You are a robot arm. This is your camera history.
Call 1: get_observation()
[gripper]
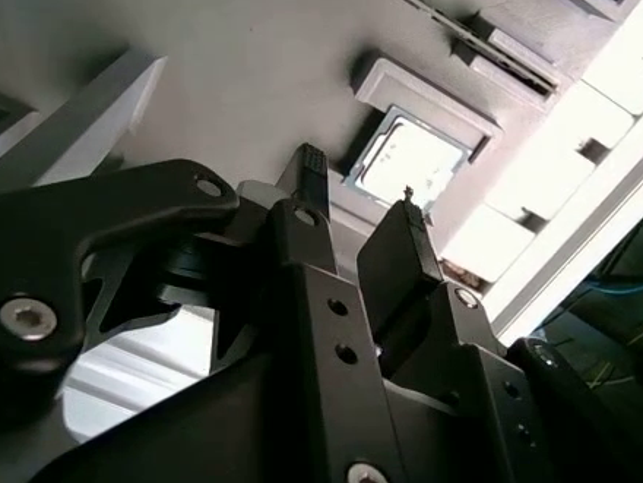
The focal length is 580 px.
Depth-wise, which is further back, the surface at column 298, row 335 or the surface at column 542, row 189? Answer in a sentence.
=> The farther one is the surface at column 542, row 189.
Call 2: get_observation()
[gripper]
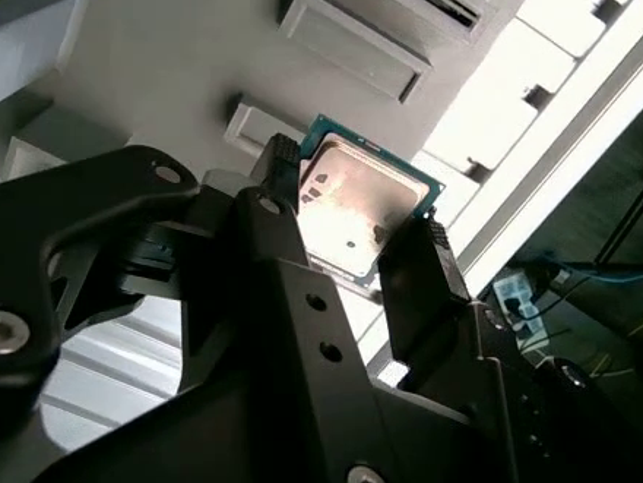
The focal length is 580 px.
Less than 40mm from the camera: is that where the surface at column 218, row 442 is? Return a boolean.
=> False
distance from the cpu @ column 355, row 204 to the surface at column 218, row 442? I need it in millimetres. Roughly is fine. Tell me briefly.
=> Roughly 92mm in a straight line.
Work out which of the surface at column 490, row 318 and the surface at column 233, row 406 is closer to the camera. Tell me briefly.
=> Going with the surface at column 233, row 406.
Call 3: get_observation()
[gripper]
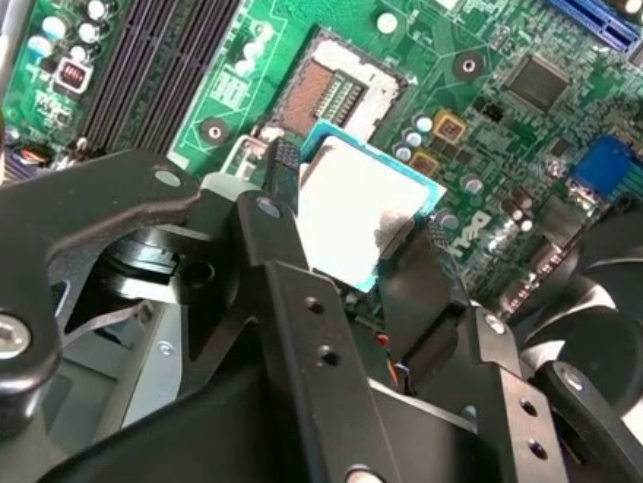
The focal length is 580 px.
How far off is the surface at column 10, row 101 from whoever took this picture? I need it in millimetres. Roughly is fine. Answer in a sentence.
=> Its depth is about 232mm.
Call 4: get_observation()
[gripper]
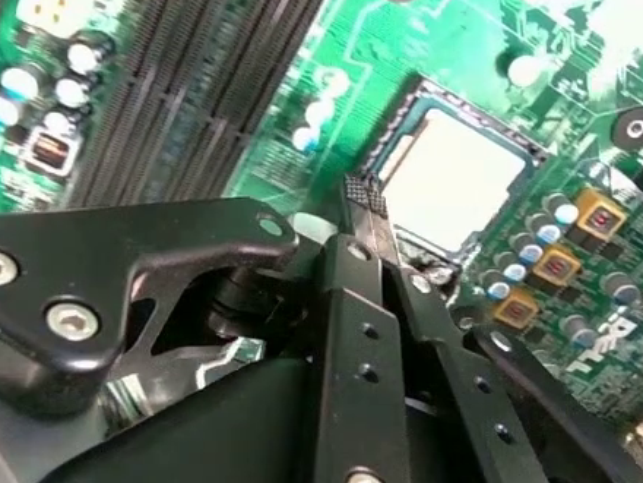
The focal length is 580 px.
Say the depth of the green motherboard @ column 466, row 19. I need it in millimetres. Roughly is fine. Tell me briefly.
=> Looks like 141mm.
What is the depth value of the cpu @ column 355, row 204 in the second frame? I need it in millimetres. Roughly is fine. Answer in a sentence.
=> I'd estimate 152mm.
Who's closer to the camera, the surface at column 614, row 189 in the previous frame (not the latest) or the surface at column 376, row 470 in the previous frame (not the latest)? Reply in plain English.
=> Should be the surface at column 376, row 470 in the previous frame (not the latest).
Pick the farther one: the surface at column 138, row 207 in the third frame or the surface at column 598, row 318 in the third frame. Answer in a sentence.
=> It would be the surface at column 598, row 318 in the third frame.
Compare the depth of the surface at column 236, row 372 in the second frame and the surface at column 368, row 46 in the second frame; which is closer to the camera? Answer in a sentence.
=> The surface at column 236, row 372 in the second frame is closer to the camera.
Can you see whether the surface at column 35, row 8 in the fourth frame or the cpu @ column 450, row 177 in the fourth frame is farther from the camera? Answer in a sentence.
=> The cpu @ column 450, row 177 in the fourth frame, it's more distant.
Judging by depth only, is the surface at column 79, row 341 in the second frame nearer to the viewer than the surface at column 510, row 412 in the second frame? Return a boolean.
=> False
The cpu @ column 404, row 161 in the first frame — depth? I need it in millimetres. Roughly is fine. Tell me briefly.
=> 227mm.
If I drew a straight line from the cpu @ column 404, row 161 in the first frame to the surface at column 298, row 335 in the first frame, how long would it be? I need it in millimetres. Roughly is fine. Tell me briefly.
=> About 154mm, straight-line.
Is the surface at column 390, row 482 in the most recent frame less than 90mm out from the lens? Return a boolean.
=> True
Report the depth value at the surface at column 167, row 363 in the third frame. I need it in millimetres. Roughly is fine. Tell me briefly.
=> Depth: 204mm.
